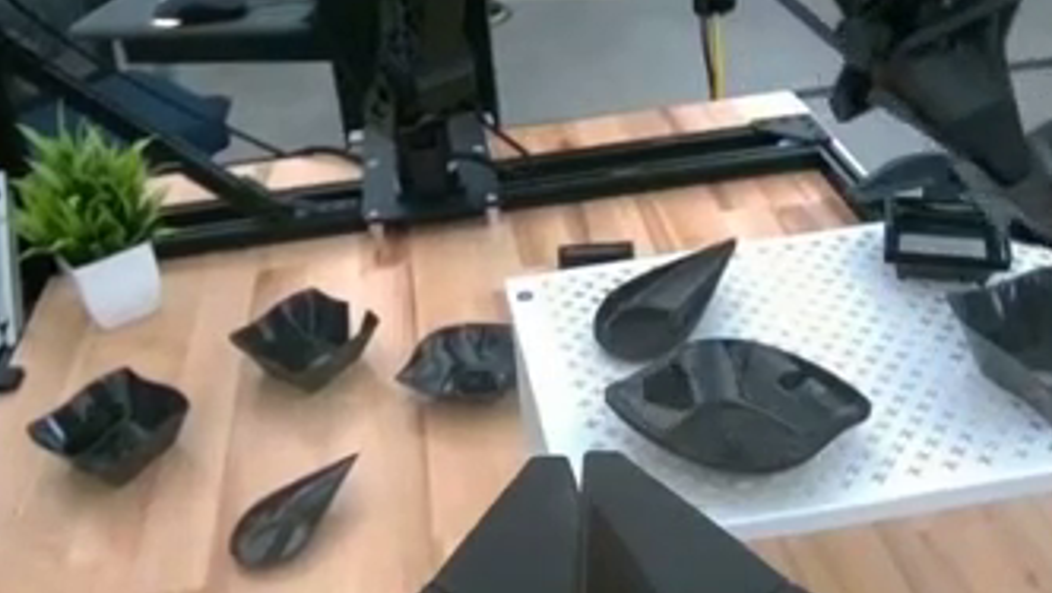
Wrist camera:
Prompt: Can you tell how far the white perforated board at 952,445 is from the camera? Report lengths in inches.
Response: Approximately 17.7 in.

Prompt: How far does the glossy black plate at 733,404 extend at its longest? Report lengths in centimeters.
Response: Approximately 9.4 cm.

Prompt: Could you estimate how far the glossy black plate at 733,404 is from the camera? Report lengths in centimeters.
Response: Approximately 44.3 cm.

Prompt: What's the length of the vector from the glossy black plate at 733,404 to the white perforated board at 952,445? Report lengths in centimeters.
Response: Approximately 10.0 cm.

